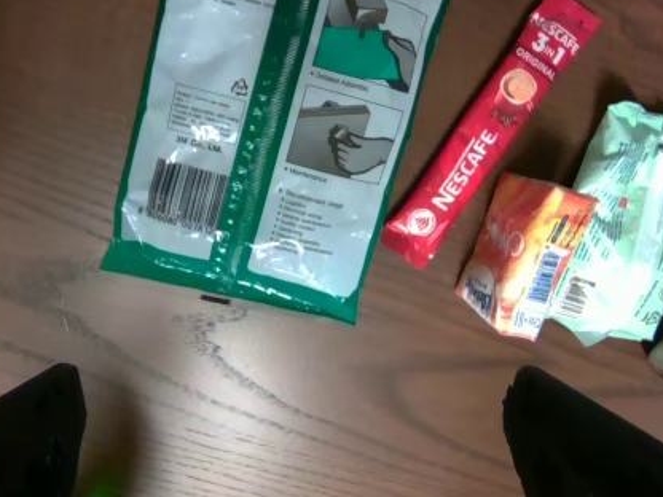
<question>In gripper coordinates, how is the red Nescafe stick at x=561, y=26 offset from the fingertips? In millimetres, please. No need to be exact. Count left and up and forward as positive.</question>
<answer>[-135, 42, 201]</answer>
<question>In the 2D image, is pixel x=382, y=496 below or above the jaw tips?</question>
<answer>below</answer>
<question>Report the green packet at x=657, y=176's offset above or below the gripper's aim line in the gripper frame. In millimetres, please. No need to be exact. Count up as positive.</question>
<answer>-28</answer>
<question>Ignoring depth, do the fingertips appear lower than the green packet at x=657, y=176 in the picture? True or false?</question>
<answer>true</answer>
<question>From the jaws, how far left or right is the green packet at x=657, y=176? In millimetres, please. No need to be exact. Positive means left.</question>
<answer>-189</answer>
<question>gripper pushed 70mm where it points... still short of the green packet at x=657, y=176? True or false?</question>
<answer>true</answer>
